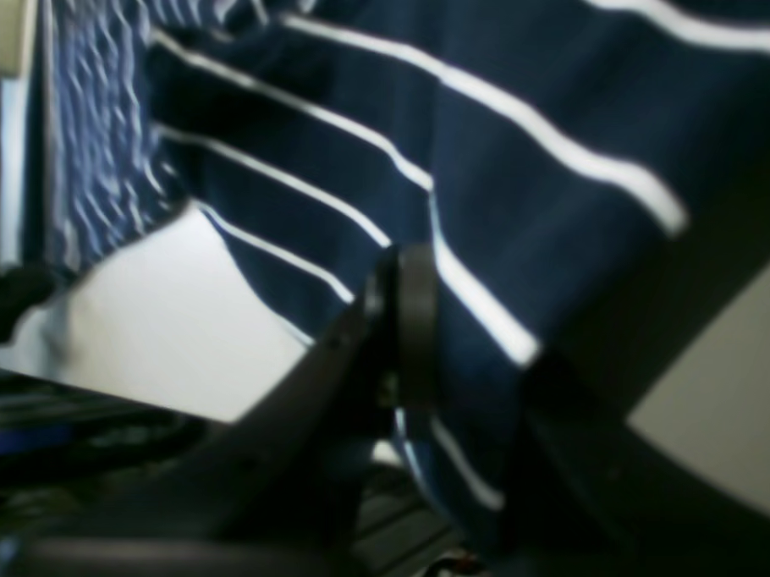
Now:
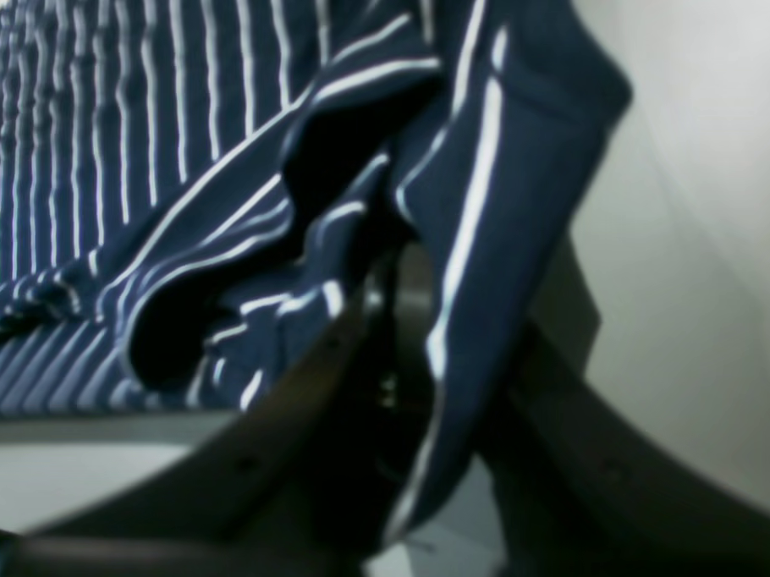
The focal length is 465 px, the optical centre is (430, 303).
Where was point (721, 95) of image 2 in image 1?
out of view
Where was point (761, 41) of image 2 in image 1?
out of view
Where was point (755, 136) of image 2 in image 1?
out of view
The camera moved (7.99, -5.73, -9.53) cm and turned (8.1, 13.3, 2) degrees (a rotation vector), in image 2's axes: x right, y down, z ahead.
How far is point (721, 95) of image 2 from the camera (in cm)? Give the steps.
In image 1: out of view, so can't triangulate
Depth ~ 15.6 cm
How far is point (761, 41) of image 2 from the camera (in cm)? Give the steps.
In image 1: out of view, so can't triangulate
Depth ~ 15.0 cm
